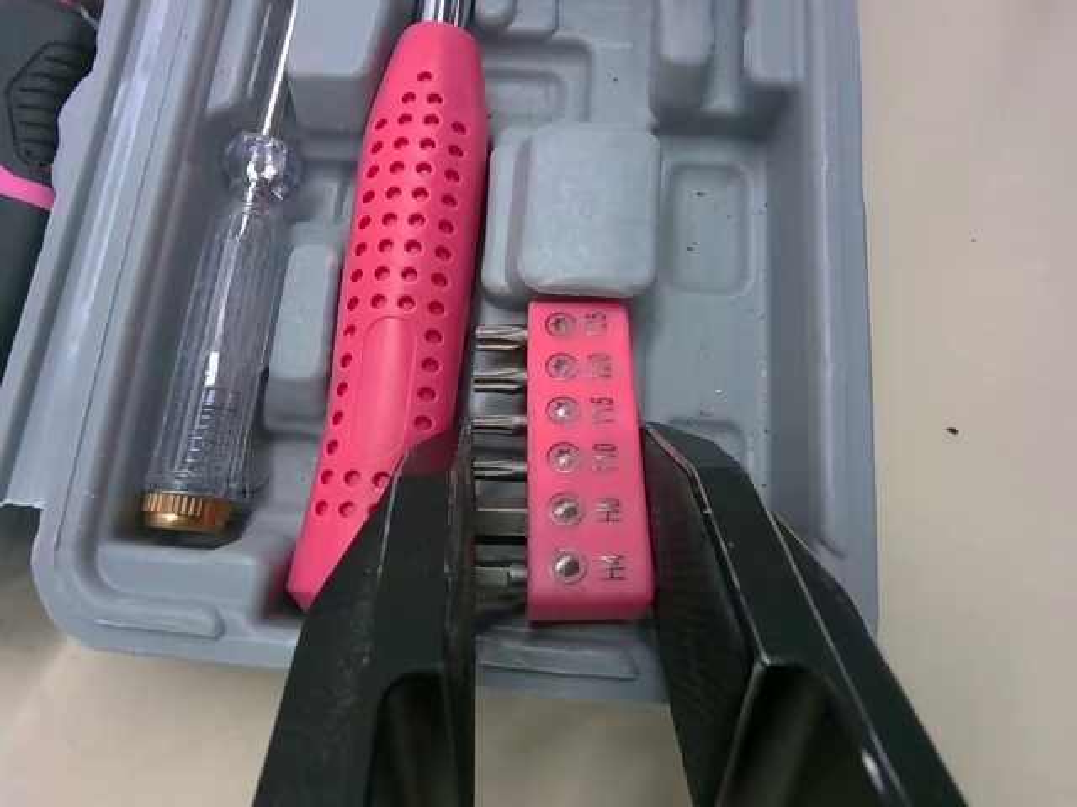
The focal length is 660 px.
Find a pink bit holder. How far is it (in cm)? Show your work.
Position in the image: (591, 422)
Edges: (589, 300), (589, 621)
Size in pixels = 621 - 300 = 321 px
Physical size ≈ 4.7 cm
Depth = focal length * physical size / size in pixels = 660 * 4.7 / 321 = 9.7 cm
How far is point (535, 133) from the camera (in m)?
0.11
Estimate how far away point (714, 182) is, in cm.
11.3
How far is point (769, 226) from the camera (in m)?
0.11
